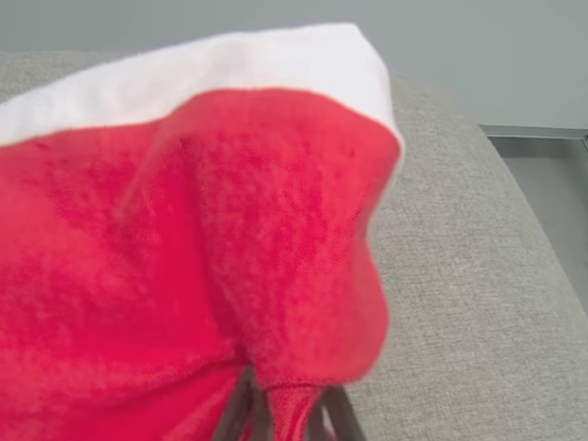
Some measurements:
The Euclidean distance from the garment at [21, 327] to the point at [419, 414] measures 12.4 cm.
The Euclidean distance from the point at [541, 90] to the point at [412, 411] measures 65.3 cm.
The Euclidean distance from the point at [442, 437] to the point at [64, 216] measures 13.3 cm.
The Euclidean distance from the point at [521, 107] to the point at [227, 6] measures 40.9 cm.
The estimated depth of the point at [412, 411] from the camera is 16.8 cm.
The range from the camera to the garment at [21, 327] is 12.4 cm.
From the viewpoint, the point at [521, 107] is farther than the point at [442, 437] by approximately 57.0 cm.
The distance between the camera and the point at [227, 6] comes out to 55.1 cm.
